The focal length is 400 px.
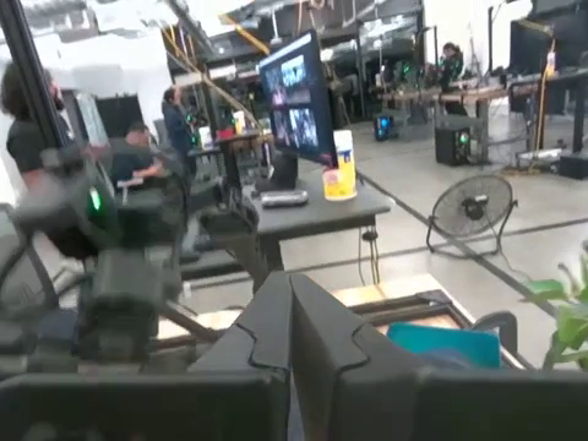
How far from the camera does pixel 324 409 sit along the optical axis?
73 millimetres

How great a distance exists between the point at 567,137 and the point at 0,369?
595.5 cm

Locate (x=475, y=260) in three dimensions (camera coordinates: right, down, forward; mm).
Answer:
(1275, 282, 2939)

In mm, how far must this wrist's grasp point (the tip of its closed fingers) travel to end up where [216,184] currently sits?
447

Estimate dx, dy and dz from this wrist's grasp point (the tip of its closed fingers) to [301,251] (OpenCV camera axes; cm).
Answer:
(6.1, 25.7, 341.6)

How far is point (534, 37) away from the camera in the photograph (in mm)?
4754

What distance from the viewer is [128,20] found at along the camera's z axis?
16.490 feet

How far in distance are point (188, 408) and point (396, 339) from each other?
80.1 centimetres

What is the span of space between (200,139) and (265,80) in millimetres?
2552

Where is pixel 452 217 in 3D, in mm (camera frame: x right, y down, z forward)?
(1152, -22, 3037)

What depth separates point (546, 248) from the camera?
117.20 inches

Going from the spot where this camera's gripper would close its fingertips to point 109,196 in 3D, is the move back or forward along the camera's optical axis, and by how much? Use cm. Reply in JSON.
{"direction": "forward", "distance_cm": 20.0}

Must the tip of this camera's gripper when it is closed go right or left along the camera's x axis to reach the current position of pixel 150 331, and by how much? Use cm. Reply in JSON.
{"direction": "left", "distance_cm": 10.6}

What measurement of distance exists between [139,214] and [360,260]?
9.640ft

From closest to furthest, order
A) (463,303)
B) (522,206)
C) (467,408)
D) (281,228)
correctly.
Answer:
1. (467,408)
2. (281,228)
3. (463,303)
4. (522,206)

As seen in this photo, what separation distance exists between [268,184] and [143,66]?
4576 millimetres

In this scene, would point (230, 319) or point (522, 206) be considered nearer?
point (230, 319)

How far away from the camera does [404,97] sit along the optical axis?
247.58 inches

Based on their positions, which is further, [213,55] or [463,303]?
[213,55]

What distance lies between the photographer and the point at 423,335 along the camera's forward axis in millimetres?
762

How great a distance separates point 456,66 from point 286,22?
8.258 feet

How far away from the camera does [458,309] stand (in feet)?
2.930

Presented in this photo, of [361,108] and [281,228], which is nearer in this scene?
[281,228]

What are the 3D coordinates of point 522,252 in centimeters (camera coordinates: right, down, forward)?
(160.3, 23.0, 296.7)

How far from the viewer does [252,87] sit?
530.6cm

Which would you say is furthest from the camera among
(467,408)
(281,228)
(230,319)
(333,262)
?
(333,262)

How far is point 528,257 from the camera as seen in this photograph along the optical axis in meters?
2.879
